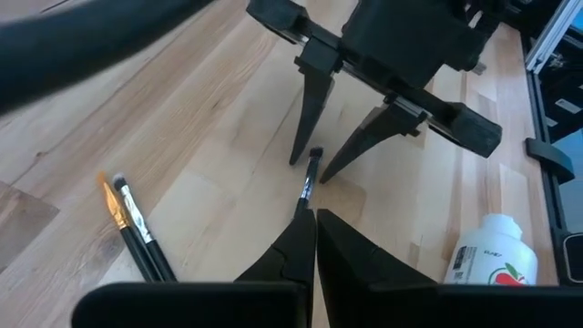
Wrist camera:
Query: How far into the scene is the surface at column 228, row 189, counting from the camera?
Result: 0.210 metres
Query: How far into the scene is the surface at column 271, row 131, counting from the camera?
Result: 0.246 metres
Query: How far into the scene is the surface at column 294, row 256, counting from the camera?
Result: 0.069 metres
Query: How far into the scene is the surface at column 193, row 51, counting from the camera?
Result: 0.266 metres
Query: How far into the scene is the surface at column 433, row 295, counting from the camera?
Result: 0.037 metres
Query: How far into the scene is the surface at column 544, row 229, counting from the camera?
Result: 0.280 metres
